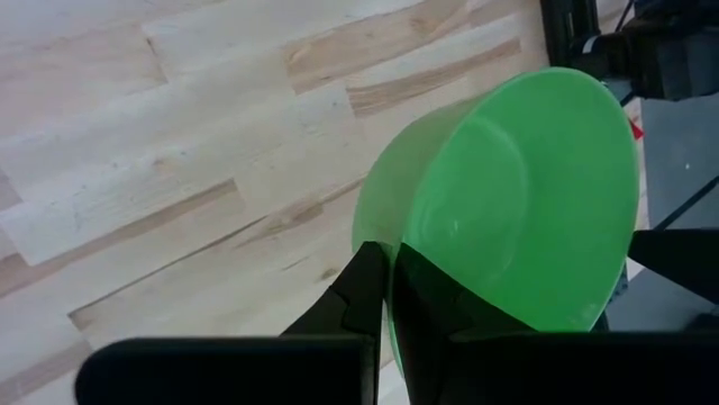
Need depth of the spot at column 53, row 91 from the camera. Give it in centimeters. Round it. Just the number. 25
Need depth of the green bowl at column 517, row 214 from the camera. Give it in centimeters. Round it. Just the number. 17
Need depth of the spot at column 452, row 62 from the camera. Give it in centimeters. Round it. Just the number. 40
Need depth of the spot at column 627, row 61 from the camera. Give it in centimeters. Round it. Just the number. 40
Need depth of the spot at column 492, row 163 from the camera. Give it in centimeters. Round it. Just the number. 16
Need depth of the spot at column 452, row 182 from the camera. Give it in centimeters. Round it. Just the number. 15
